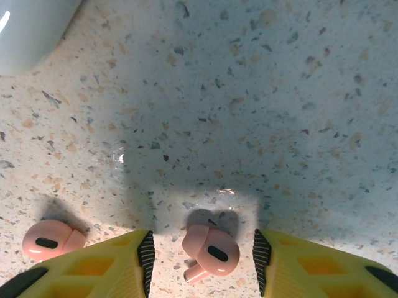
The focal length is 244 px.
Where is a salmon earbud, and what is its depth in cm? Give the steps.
Position in the image: (211, 250)
Edge pixels: (188, 254), (238, 251)
Size in the image = sqrt((238 - 188)^2 + (254 - 251)^2) = 50 px
Actual size: about 1.9 cm
Depth = focal length * actual size / size in the image = 244 * 1.9 / 50 = 9.3 cm
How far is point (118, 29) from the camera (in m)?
0.069
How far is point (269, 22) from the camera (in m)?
0.066
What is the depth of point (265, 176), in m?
0.085
